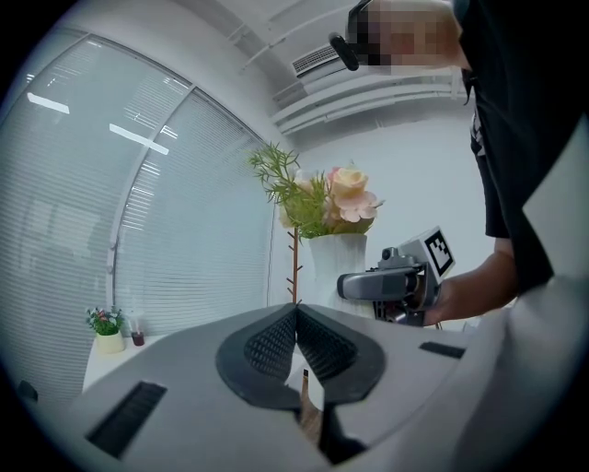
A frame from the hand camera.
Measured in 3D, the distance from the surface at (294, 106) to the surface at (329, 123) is 0.64 m.
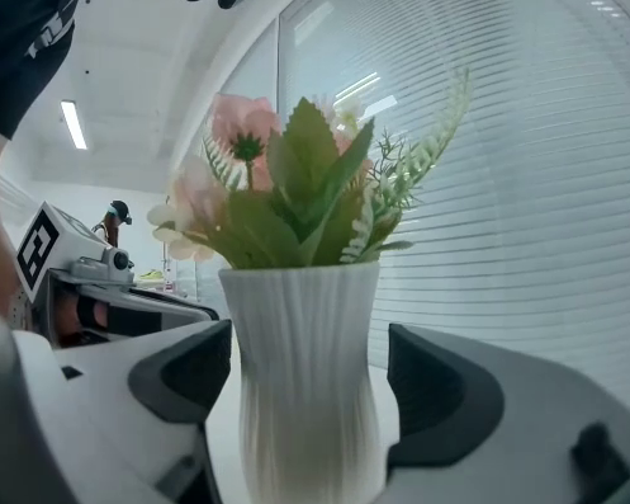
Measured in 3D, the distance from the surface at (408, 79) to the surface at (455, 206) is 0.33 m.
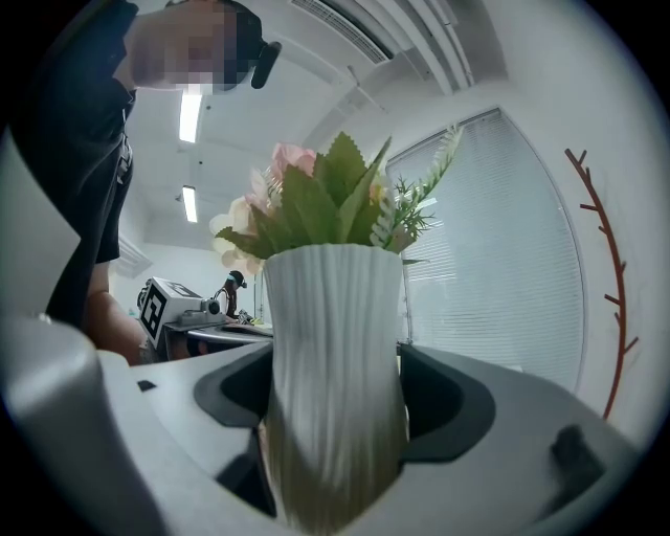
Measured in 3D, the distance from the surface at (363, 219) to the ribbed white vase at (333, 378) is 0.07 m.
